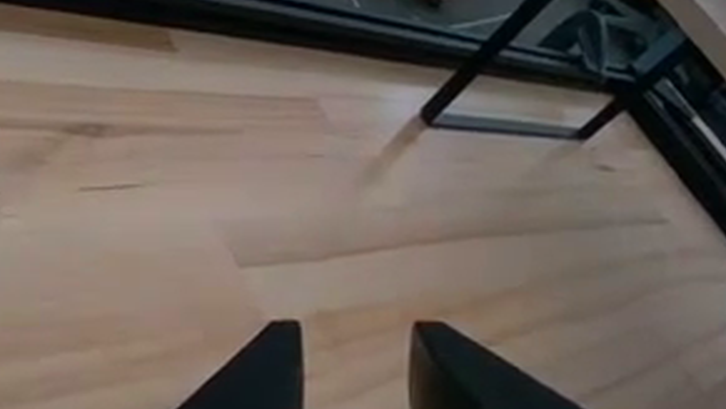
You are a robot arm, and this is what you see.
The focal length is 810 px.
Query: How far apart are pixel (x=133, y=76) and pixel (x=308, y=125) in real space, point to point? Roughly is fine.
Result: Somewhere around 9 centimetres.
Query: What distance separates pixel (x=38, y=96) from the camera? Roughly is fine.
Result: Roughly 29 centimetres.
Query: pixel (x=125, y=220) further from lens than pixel (x=290, y=337)
Result: yes
Query: Camera distance of pixel (x=43, y=208)? Roughly is fine.
Result: Depth: 26 centimetres.
Query: what's the real distance pixel (x=38, y=96) to pixel (x=707, y=188)
Roughly is fine.
Result: 58 centimetres
Query: Tell me the distance from the viewpoint to pixel (x=707, y=188). Roughly is fine.
Result: It's about 71 centimetres away.
Query: In this picture, how far from the camera is pixel (x=133, y=76)? Roughly is fine.
Result: Depth: 34 centimetres.
Query: Determine whether pixel (x=308, y=125) is located at a distance greater than 18 centimetres from the camera.
Result: yes
